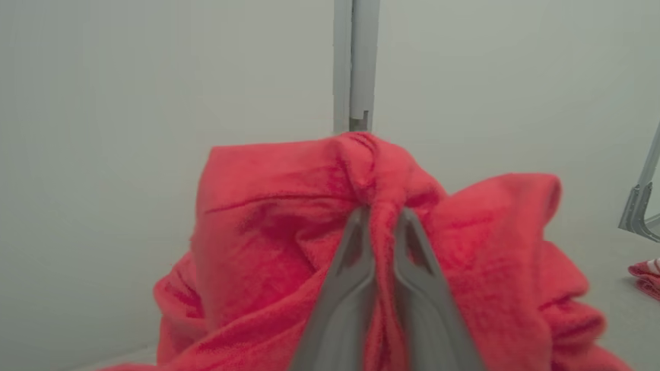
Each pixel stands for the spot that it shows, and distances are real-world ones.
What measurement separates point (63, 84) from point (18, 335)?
0.343 m

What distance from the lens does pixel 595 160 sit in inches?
35.92

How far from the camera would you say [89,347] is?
0.588 meters

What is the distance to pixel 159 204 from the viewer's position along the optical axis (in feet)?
1.824

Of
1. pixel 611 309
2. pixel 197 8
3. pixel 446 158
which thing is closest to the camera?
pixel 611 309

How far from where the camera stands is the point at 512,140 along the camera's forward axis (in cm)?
77.4

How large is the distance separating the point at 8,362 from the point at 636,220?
1.514 m

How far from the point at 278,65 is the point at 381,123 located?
7.80 inches

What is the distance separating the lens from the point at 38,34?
0.443 meters

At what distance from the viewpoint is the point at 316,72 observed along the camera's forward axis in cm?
57.3

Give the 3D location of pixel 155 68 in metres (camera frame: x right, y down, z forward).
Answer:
(-0.211, -0.144, 0.496)

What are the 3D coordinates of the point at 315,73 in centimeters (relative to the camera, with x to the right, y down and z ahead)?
(-2.1, -16.7, 57.2)

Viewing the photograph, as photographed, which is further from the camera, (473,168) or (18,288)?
(473,168)

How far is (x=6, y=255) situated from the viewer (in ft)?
1.664

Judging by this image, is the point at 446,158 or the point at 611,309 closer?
the point at 611,309

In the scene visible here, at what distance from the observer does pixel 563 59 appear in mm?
742

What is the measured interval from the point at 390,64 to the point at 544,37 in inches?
14.13

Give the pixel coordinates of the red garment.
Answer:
[284, 250]
